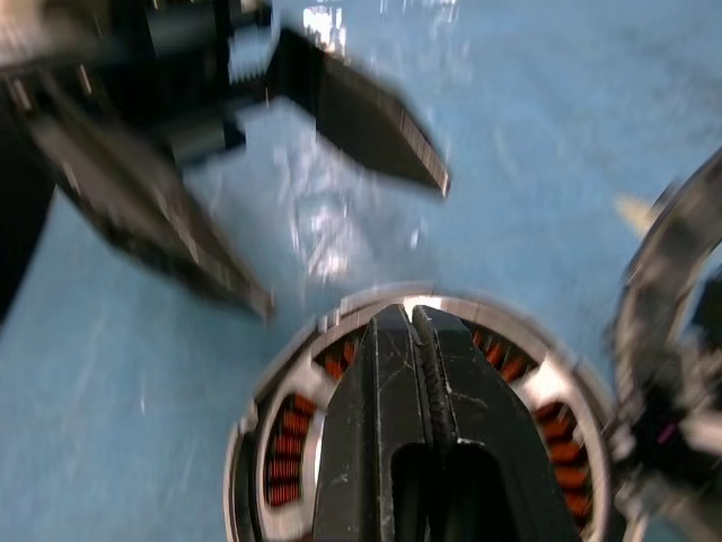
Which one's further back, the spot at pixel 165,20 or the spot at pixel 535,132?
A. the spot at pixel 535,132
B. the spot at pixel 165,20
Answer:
A
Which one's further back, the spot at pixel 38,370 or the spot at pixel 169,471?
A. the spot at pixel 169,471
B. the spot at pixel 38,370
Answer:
B
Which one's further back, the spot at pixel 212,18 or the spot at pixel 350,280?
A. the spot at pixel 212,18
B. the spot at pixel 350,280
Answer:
B
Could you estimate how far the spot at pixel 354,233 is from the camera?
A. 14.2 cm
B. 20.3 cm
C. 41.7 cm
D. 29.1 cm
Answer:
B
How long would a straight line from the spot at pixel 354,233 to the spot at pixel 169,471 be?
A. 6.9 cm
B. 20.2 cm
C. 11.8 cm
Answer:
C
